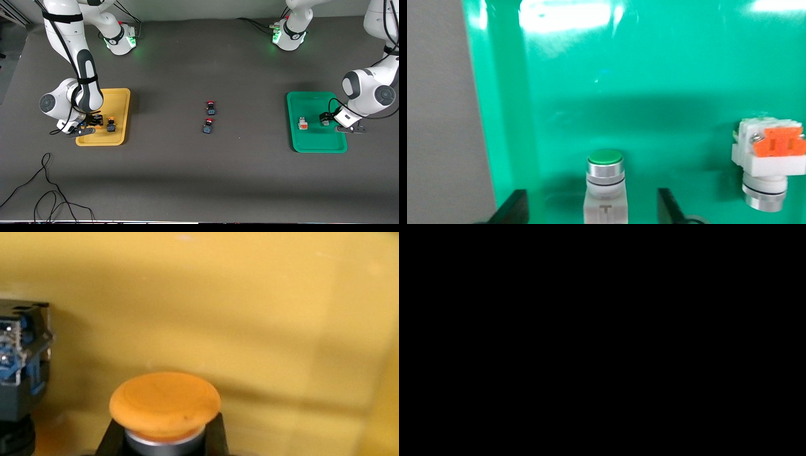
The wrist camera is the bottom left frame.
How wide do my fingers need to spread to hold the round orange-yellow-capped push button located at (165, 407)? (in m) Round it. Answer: My estimate is 0.04 m.
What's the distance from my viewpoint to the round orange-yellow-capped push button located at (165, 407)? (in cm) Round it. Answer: Its depth is about 13 cm.
